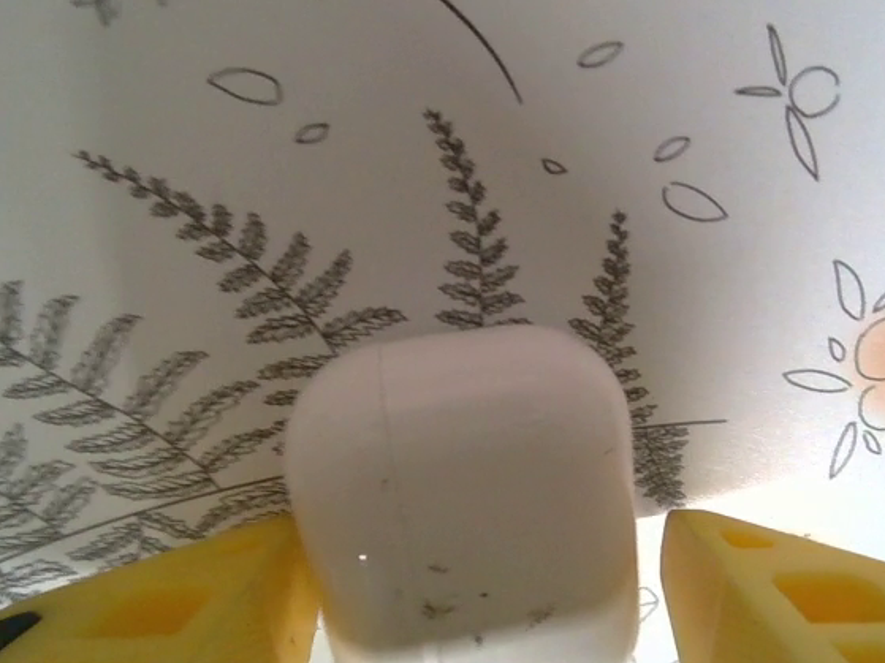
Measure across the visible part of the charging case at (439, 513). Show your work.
Actual size ≈ 4.2 cm
Edge pixels: (296, 519), (632, 506)
Size in the image = √((632 − 296)² + (519 − 506)²) = 336 px
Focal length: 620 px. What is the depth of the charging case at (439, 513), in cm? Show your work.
Distance from the camera = focal length × actual size ÷ size in the image = 620 × 4.2 ÷ 336 = 7.8 cm
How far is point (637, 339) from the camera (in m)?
0.090
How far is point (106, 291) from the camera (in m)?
0.082
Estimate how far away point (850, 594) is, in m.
0.069
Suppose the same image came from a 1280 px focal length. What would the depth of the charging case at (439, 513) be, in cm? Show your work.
Distance from the camera = focal length × actual size ÷ size in the image = 1280 × 4.2 ÷ 336 = 16.0 cm
